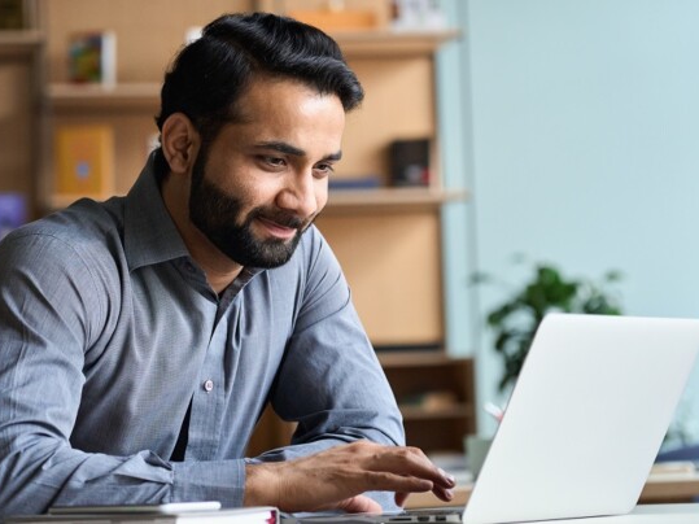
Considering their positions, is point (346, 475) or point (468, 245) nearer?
point (346, 475)

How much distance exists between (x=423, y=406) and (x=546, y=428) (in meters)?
3.70

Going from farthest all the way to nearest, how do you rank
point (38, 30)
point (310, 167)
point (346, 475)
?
point (38, 30)
point (310, 167)
point (346, 475)

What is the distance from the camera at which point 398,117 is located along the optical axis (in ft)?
17.4

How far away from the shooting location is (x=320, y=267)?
1.98m

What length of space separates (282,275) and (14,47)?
345cm

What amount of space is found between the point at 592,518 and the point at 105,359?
60cm

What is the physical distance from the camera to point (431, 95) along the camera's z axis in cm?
531

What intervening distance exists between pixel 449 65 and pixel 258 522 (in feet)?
14.9

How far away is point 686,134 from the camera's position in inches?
223

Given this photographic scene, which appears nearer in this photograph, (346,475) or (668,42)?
(346,475)

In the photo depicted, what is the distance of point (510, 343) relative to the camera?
5.41 m

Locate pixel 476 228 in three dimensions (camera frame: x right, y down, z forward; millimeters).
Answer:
(520, -135, 5582)

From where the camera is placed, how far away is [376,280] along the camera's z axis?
17.3ft

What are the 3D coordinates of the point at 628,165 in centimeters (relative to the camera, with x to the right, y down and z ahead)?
(115, -40, 564)

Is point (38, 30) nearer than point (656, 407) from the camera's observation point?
No

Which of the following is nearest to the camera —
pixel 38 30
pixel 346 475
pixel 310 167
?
pixel 346 475

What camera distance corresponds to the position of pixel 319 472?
4.58 ft

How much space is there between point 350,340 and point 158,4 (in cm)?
351

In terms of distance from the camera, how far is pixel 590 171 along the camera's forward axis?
563cm

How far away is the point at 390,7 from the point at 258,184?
3558 millimetres

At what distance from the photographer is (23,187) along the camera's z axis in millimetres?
5123

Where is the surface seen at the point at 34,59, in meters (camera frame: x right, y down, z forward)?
(-1.20, -0.77, 5.14)
